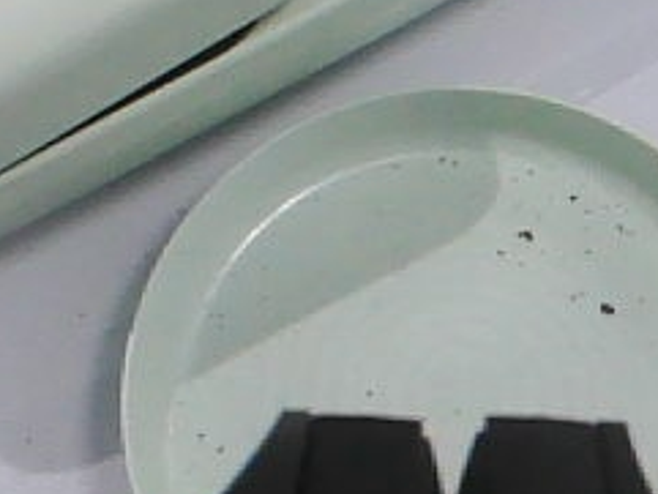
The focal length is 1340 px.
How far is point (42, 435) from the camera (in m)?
0.372
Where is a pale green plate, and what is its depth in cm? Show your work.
Location: (449, 257)
Edge pixels: (453, 486), (493, 95)
Size in pixels = sqrt((493 - 453)^2 + (486 - 95)^2) = 393 px
Physical size: about 11.8 cm
Distance = focal length * physical size / size in pixels = 1340 * 11.8 / 393 = 40.2 cm
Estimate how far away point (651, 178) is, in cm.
40.3
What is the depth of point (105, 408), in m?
0.377
